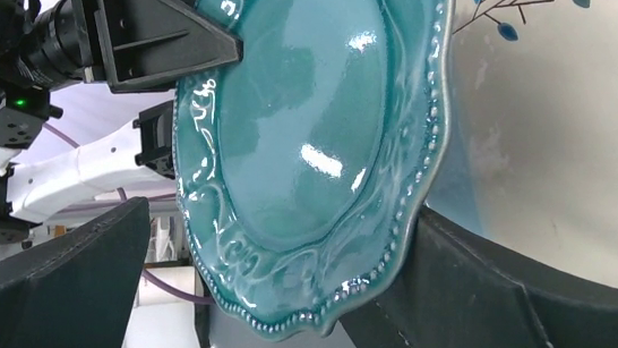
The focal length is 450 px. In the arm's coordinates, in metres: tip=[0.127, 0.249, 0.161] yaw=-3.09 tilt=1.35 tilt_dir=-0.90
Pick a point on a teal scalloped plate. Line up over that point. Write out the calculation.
Teal scalloped plate: pixel (311, 143)
Spot straight below the gripper: (568, 196)
Gap right in the picture ~ -0.036 m
Gap up in the picture ~ 0.024 m
Picture right, in the arm's axes = (cos(yaw), sin(yaw)) = (cos(-3.09), sin(-3.09)) = (-0.999, -0.052)
Picture up, in the arm's axes = (-sin(yaw), cos(yaw)) = (0.052, -0.999)
Move = gap right * picture right + gap up * picture up = -0.036 * (-0.999, -0.052) + 0.024 * (0.052, -0.999) = (0.037, -0.022) m
New position = tip + move = (0.127, 0.249) + (0.037, -0.022) = (0.164, 0.227) m
Distance to move = sqrt(0.037**2 + (-0.022)**2) = 0.043 m
Lined up to begin with (within 0.02 m)? 0.043 >= 0.02, so no
